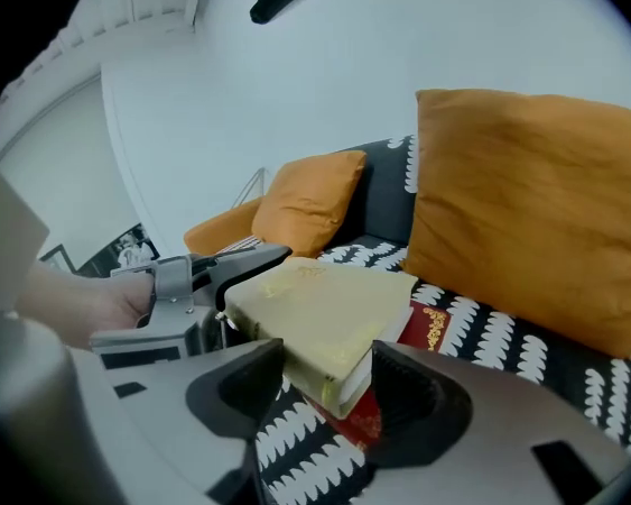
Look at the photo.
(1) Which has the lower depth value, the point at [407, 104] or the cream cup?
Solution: I don't see a cream cup.
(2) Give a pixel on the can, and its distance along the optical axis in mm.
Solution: I don't see the can anywhere in the frame.
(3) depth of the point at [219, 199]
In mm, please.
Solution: 1326 millimeters
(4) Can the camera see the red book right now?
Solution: yes
